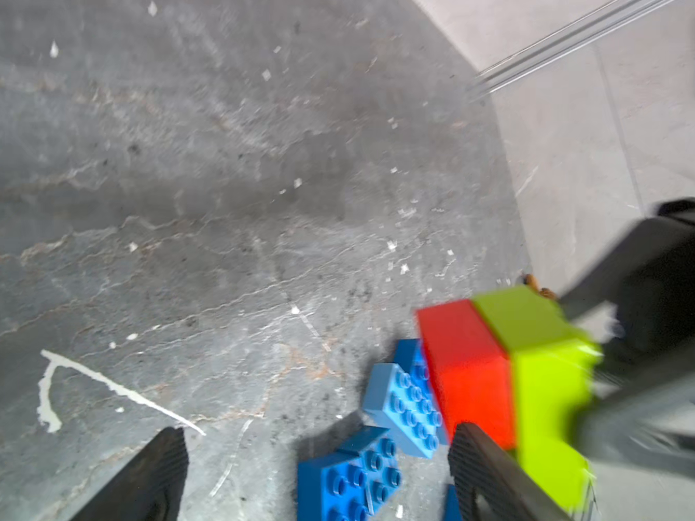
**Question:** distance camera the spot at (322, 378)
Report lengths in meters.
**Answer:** 0.212 meters

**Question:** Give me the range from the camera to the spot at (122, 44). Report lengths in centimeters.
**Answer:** 15.2 centimeters

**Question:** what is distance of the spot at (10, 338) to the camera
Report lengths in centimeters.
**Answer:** 10.5 centimeters

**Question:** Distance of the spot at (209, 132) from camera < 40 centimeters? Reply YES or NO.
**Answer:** YES

